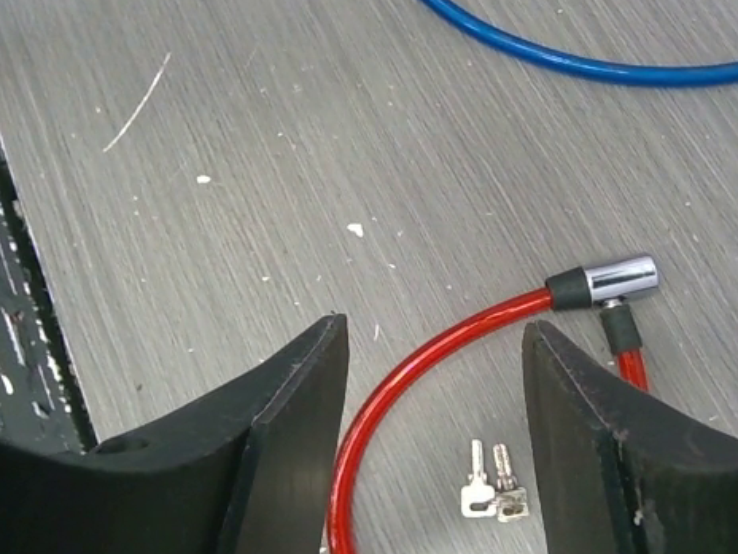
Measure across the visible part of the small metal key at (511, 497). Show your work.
Actual size ≈ 3.3 cm
Endpoints: (509, 458), (513, 520)
Apparent size = sqrt((513 - 509)^2 + (520 - 458)^2) = 62 px
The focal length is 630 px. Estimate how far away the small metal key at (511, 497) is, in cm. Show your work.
Distance from the camera = focal length * actual size / apparent size = 630 * 3.3 / 62 = 33.5 cm
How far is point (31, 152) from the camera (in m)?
0.411
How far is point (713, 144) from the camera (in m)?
0.383
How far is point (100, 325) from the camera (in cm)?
38.1
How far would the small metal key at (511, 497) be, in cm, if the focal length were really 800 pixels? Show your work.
Distance from the camera = focal length * actual size / apparent size = 800 * 3.3 / 62 = 42.6 cm
